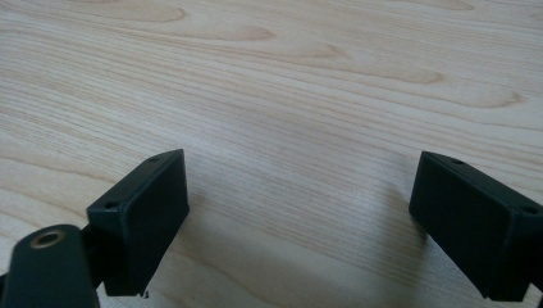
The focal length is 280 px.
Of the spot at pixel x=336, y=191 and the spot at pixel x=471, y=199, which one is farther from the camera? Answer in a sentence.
From the camera's viewpoint, the farther of the spot at pixel x=471, y=199 and the spot at pixel x=336, y=191 is the spot at pixel x=336, y=191.
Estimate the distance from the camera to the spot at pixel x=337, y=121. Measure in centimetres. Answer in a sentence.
The spot at pixel x=337, y=121 sits 11.7 cm from the camera.
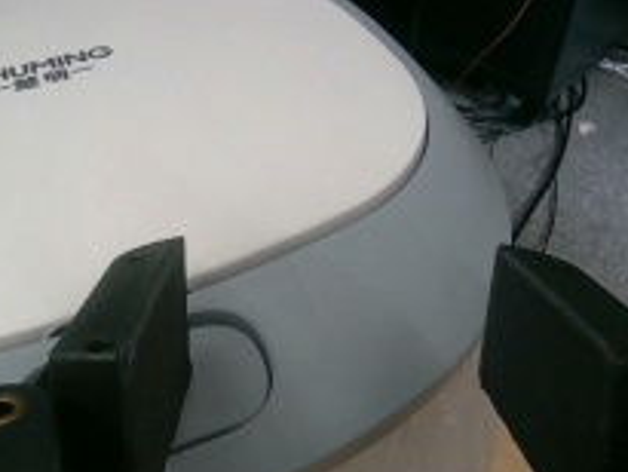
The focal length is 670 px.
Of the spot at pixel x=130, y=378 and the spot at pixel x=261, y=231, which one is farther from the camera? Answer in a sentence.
From the camera's viewpoint, the farther of the spot at pixel x=261, y=231 and the spot at pixel x=130, y=378 is the spot at pixel x=261, y=231.
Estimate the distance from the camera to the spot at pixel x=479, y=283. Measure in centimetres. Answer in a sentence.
The spot at pixel x=479, y=283 sits 12.7 cm from the camera.
